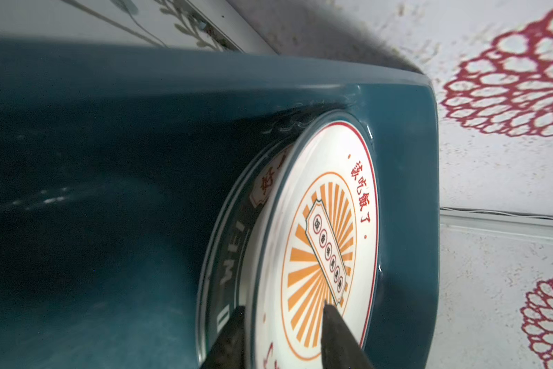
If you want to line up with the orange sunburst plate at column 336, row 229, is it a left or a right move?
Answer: Right
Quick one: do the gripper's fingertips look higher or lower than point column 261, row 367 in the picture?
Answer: Higher
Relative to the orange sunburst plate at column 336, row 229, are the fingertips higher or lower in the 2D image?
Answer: Lower
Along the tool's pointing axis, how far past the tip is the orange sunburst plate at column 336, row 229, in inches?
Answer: 2.8 in
